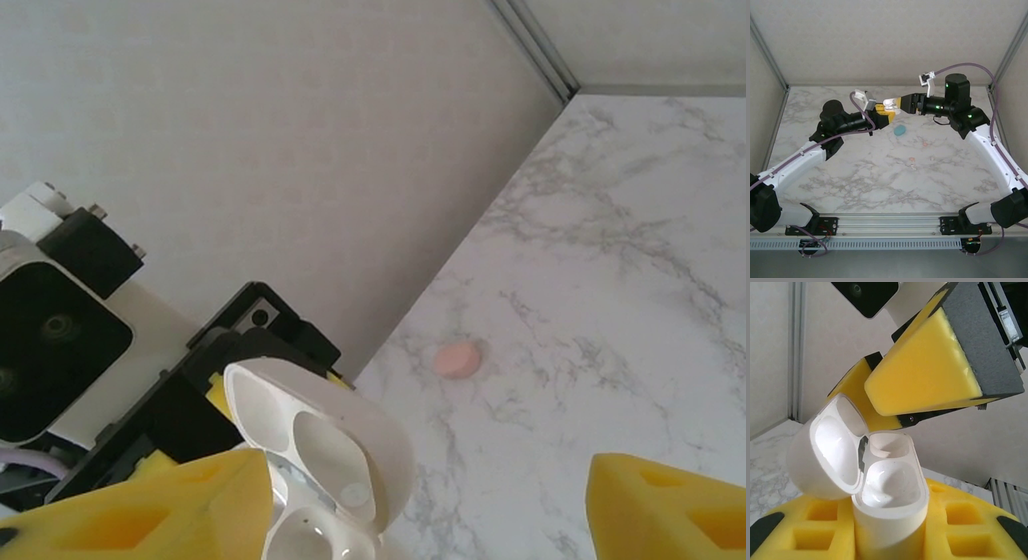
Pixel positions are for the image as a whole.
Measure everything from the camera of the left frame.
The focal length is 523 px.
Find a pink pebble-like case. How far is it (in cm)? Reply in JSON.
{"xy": [456, 359], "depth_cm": 62.3}
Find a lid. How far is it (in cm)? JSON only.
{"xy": [322, 437], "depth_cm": 11.4}
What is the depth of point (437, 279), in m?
0.781
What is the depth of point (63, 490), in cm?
15.4
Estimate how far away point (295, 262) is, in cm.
74.1
